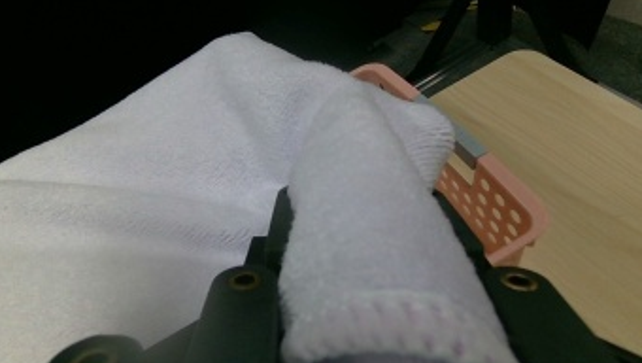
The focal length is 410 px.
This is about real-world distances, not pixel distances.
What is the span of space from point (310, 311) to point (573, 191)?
1.114 ft

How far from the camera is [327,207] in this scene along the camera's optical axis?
3.34 inches

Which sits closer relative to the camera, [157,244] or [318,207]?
[318,207]

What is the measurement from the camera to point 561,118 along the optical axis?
381 millimetres

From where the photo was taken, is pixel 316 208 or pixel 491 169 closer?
pixel 316 208

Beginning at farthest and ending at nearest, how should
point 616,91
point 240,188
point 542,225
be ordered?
point 616,91, point 542,225, point 240,188

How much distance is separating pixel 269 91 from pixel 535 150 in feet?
0.995

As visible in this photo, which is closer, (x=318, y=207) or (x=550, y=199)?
(x=318, y=207)

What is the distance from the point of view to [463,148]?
28.9 centimetres

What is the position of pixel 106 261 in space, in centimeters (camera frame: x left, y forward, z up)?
(6.5, 12.4, -2.5)

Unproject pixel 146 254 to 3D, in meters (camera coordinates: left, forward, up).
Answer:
(0.055, 0.129, -0.023)

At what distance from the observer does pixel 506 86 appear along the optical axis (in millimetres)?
424

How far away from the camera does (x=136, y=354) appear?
6.3 cm

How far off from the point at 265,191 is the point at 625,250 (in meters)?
0.288

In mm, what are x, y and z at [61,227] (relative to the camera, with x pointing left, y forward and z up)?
(80, 126, -14)

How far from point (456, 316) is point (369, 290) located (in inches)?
0.51

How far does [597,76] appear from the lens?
1.229m

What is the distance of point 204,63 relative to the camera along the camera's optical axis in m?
0.176

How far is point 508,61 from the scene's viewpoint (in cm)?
44.7

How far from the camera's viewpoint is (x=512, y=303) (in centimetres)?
6.8

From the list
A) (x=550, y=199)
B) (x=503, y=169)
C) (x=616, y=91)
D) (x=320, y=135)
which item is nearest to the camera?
(x=320, y=135)

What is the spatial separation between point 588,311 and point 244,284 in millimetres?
290

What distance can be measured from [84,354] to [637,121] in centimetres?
43.8
